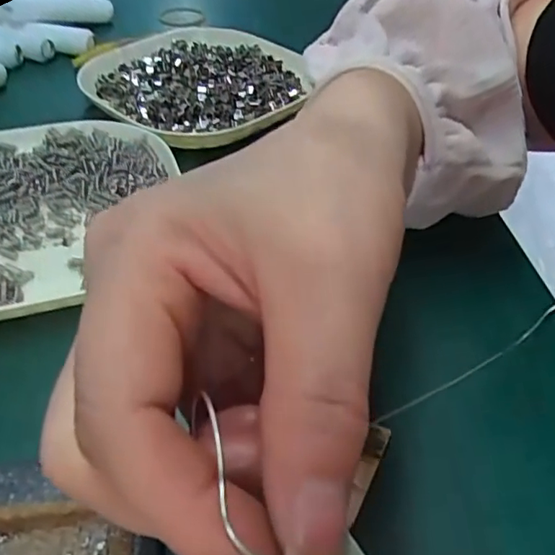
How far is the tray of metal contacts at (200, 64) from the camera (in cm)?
38.6
